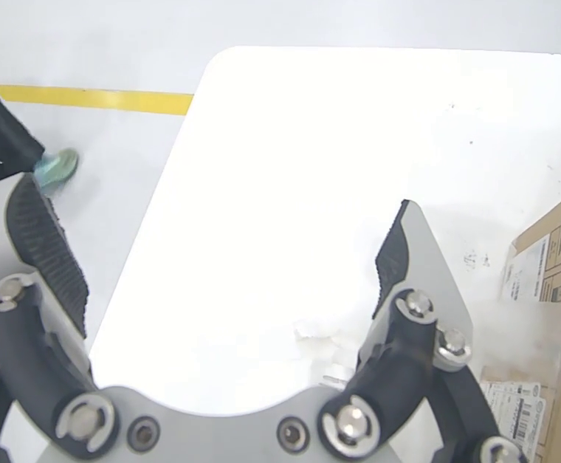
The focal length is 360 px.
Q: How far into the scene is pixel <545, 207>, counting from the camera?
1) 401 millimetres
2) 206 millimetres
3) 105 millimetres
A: 1
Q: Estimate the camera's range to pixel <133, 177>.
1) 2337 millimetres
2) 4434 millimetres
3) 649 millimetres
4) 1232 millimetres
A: 4
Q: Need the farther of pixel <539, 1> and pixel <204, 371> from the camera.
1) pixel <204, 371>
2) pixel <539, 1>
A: 2
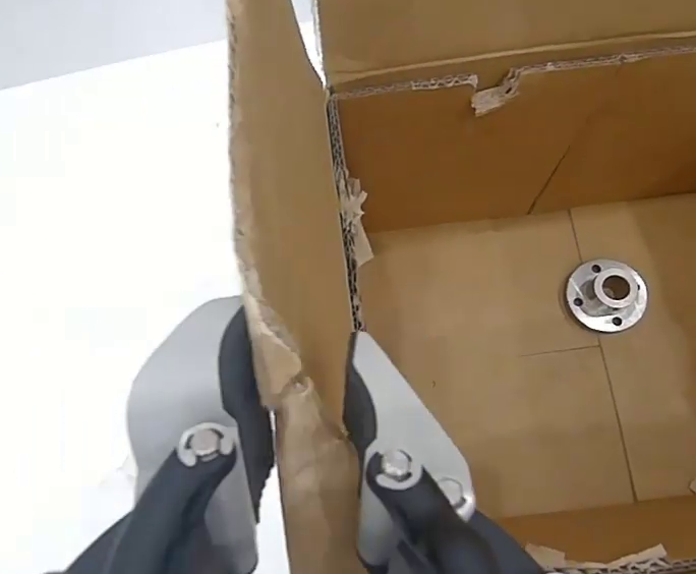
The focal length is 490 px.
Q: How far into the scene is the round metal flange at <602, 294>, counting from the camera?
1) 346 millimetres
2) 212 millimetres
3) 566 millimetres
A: 1
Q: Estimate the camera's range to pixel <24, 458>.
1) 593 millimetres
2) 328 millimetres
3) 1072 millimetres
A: 2
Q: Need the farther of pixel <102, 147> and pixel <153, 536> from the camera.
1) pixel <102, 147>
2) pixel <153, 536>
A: 1
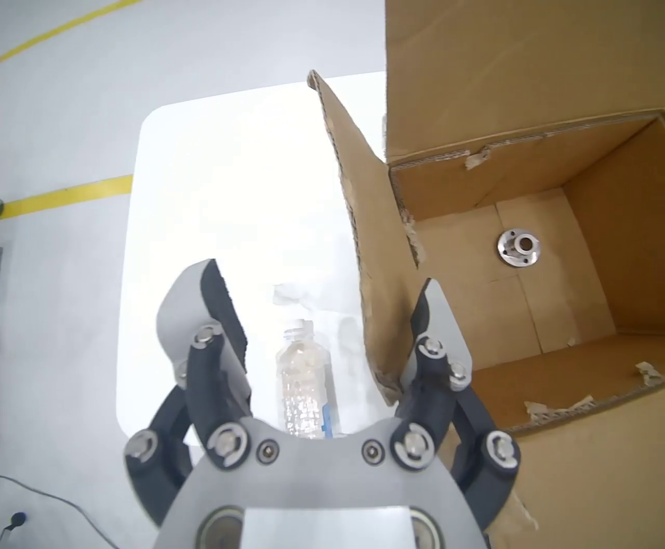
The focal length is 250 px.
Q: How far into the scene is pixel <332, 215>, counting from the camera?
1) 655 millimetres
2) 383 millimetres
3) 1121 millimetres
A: 2
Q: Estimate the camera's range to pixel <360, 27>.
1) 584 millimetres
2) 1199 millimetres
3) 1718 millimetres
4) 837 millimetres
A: 2
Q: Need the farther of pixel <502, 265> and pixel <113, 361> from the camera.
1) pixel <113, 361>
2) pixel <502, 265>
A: 1
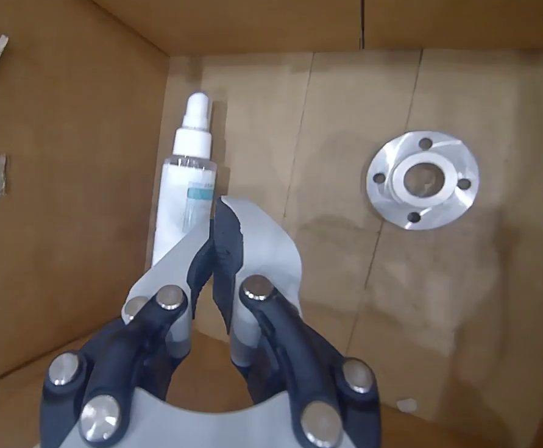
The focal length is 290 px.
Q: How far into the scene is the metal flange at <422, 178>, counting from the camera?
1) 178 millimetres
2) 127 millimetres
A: 1
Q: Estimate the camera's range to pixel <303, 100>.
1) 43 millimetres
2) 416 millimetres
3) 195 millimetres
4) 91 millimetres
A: 3
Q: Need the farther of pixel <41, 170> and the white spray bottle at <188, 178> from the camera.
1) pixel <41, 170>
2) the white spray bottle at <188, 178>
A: 2
